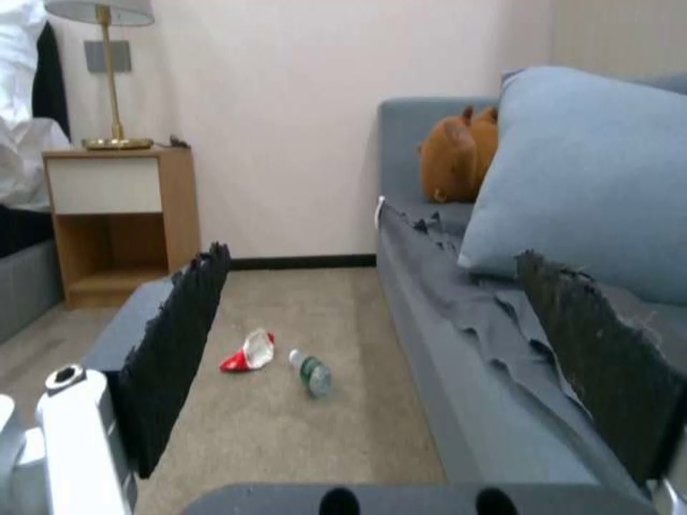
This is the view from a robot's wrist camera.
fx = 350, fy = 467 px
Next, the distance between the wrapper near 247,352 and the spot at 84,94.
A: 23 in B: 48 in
B
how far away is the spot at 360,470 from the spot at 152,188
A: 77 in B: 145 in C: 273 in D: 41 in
D
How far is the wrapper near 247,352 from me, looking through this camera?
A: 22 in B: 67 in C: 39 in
C
